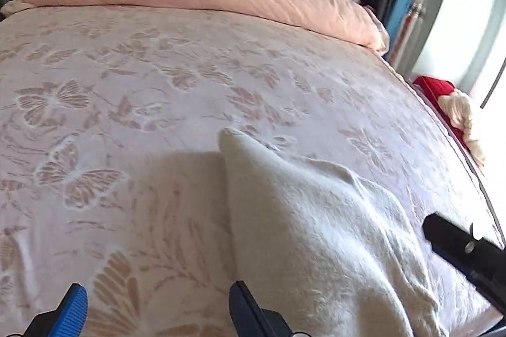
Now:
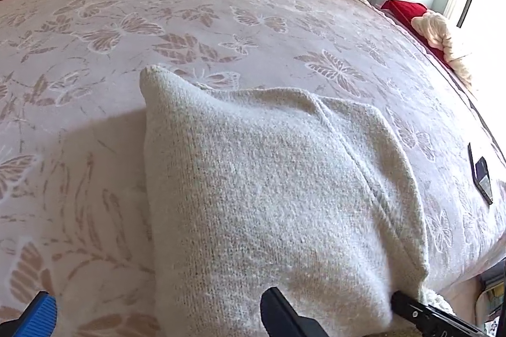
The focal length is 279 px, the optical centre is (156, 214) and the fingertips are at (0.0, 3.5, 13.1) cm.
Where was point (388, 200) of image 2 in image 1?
[401, 253]
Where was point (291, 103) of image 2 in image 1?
[335, 173]
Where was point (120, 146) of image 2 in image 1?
[200, 182]
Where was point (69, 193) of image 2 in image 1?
[157, 214]
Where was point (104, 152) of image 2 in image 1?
[188, 184]
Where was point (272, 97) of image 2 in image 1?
[320, 166]
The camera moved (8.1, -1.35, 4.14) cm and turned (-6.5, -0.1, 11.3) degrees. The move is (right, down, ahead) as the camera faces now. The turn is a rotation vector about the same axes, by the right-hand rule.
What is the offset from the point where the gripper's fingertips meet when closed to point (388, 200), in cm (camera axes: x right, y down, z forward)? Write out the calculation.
Same point in image 1: (401, 253)
Lens distortion: too large to triangulate
Depth: about 17.3 cm
Right of the camera: about 19.4 cm
Down from the camera: about -1.2 cm
Offset = (right, down, depth) - fingertips = (19.4, -1.2, 17.3) - (0.0, 3.5, 13.1) = (19.4, -4.7, 4.2) cm
Between the fingers? no
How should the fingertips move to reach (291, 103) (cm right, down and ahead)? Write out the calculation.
Same point in image 1: (335, 173)
Lens distortion: too large to triangulate
Depth: about 22.1 cm
Right of the camera: about 12.5 cm
Down from the camera: about -10.3 cm
Offset = (right, down, depth) - fingertips = (12.5, -10.3, 22.1) - (0.0, 3.5, 13.1) = (12.5, -13.8, 9.0) cm
Between the fingers? no
